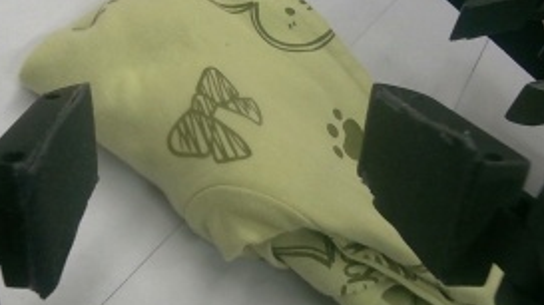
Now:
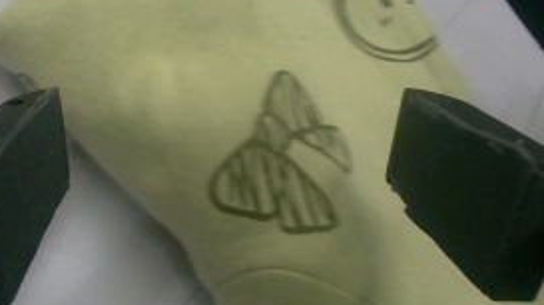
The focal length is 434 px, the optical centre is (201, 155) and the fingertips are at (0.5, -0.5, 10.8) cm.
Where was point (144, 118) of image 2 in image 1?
[122, 107]
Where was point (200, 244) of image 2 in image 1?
[168, 181]
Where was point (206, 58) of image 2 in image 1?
[158, 66]
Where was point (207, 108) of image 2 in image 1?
[161, 96]
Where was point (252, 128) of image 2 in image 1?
[189, 103]
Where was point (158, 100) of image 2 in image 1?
[130, 95]
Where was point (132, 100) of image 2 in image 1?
[114, 97]
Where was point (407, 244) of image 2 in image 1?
[301, 162]
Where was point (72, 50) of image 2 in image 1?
[75, 73]
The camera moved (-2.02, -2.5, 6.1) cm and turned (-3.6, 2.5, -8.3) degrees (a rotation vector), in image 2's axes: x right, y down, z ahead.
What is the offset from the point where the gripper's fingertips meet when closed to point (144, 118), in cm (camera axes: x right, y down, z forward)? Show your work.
Match in image 1: (122, 107)
Lens distortion: small
With the camera's turn undone = (122, 107) rotated by (3.6, -2.5, 8.3) degrees = (111, 66)
Parallax in y = 66 - 118 = -52 px
Pixels from centre = 66 - 155 = -89 px
Depth = (focal length * move down - pixels from centre * move ahead) / parallax = (434 * (-2.5) - (-89) * 6.1) / (-52) = (-1085 - (-542.9)) / (-52) = -542.1 / (-52) = 10.4 cm
Right of the camera = (x - centre x) * depth / focal length = (144 - 201) * 10.4 / 434 = -1.4 cm
Down from the camera = (y - centre y) * depth / focal length = (118 - 155) * 10.4 / 434 = -0.9 cm
Offset = (right, down, depth) - fingertips = (-1.4, -0.9, 10.4) - (0.5, -0.5, 10.8) = (-1.9, -0.4, -0.4) cm
Is that point where the fingertips would close? yes
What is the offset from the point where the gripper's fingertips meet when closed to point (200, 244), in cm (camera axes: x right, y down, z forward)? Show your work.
Match in image 1: (168, 181)
Lens distortion: small
With the camera's turn undone = (168, 181) rotated by (3.6, -2.5, 8.3) degrees = (148, 147)
Parallax in y = 147 - 244 = -97 px
Pixels from centre = 147 - 155 = -8 px
Depth = (focal length * move down - pixels from centre * move ahead) / parallax = (434 * (-2.5) - (-8) * 6.1) / (-97) = (-1085 - (-48.8)) / (-97) = -1036.2 / (-97) = 10.7 cm
Right of the camera = (x - centre x) * depth / focal length = (200 - 201) * 10.7 / 434 = 0.0 cm
Down from the camera = (y - centre y) * depth / focal length = (244 - 155) * 10.7 / 434 = 2.2 cm
Offset = (right, down, depth) - fingertips = (0.0, 2.2, 10.7) - (0.5, -0.5, 10.8) = (-0.5, 2.7, -0.1) cm
Is that point where the fingertips would close? no
